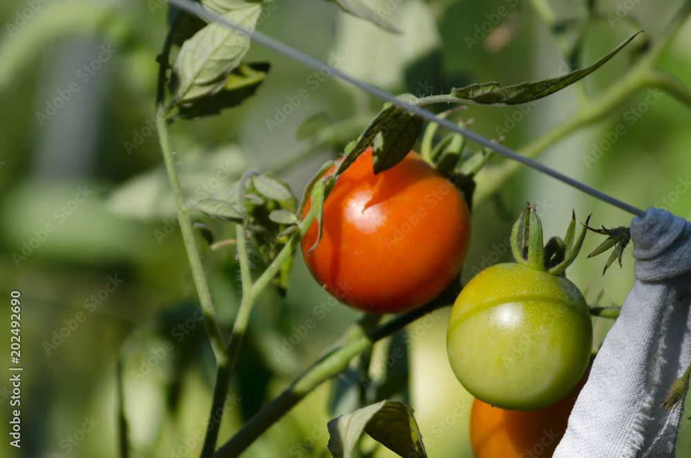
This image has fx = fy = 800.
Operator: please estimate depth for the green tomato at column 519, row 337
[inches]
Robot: 6.2 in or so.
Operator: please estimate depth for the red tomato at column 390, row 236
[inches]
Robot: 6.8 in or so.
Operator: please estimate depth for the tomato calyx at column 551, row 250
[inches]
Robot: 6.8 in or so.
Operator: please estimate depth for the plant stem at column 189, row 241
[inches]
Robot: 7.0 in or so.
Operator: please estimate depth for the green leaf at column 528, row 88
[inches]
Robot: 5.8 in or so.
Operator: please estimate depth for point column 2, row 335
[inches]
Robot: 10.1 in or so.
